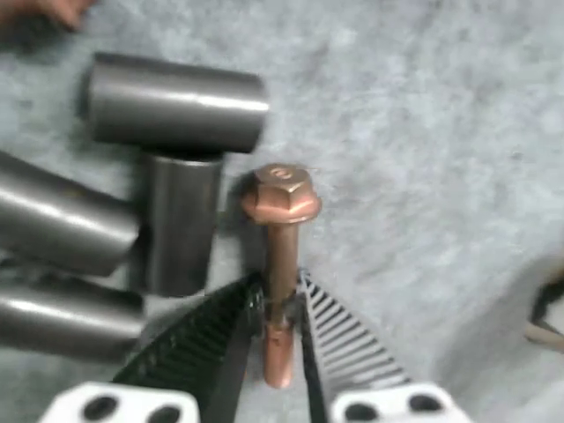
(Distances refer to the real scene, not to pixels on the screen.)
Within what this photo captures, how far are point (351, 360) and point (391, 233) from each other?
5.9 centimetres

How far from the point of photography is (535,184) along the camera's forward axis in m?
0.148

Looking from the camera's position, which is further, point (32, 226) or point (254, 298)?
point (254, 298)

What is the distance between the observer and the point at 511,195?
14.6 cm

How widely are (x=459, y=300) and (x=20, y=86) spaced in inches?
6.42

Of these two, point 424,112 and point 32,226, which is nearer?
point 32,226

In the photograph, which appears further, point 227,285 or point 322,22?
point 227,285

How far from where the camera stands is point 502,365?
0.199 m

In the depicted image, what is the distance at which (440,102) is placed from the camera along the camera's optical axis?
0.117m

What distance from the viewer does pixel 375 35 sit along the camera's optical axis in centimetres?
10.1

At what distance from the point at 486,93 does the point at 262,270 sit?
3.43 inches

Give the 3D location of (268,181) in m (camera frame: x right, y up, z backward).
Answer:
(-0.003, 0.008, -0.096)

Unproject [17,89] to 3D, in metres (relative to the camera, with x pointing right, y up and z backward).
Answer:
(-0.055, 0.025, -0.082)

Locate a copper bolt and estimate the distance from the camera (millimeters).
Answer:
(280, 221), 97 millimeters

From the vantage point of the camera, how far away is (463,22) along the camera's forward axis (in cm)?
10.8

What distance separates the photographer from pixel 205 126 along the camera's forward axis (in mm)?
85

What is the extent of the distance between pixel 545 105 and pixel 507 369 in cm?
13.7

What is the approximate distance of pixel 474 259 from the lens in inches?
6.12
